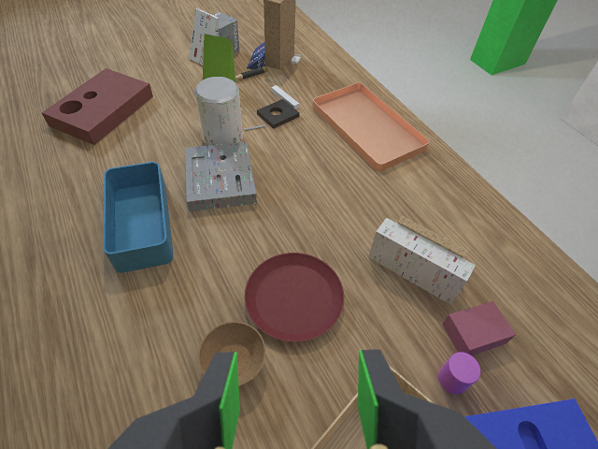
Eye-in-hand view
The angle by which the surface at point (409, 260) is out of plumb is 0°.
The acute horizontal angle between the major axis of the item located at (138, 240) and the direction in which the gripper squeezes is 76°.
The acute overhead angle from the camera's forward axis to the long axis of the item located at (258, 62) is 7°.
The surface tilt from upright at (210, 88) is 90°.
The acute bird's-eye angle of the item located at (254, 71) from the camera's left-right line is 31°.
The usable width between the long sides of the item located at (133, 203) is 8 cm.
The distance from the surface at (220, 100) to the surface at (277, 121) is 15 cm.
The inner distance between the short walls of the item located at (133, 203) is 16 cm.
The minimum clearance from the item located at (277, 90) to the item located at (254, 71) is 6 cm.
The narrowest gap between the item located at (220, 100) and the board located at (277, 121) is 6 cm.
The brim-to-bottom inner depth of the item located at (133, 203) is 5 cm.
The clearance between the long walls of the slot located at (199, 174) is 2 cm.
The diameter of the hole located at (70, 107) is 4 cm.
